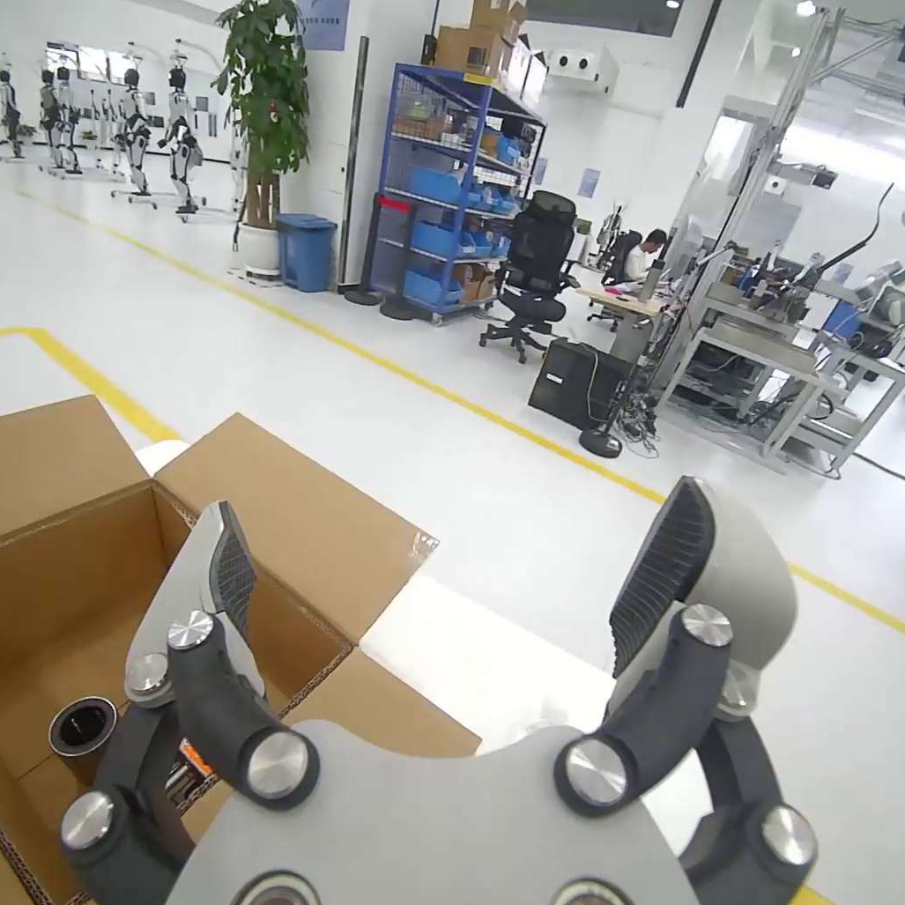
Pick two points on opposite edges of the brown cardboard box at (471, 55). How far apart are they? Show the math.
Physical size: about 26.2 cm
Endpoints: (470, 73), (475, 28)
Size in the image = sqrt((475 - 470)^2 + (73 - 28)^2) = 45 px
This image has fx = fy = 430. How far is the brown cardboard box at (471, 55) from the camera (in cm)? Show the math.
Distance from the camera = focal length * physical size / size in the image = 430 * 26.2 / 45 = 250.4 cm
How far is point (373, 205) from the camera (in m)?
3.356
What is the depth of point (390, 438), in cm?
201.5
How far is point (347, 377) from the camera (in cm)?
241.4
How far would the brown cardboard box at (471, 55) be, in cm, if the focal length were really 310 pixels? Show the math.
Distance from the camera = focal length * physical size / size in the image = 310 * 26.2 / 45 = 180.5 cm
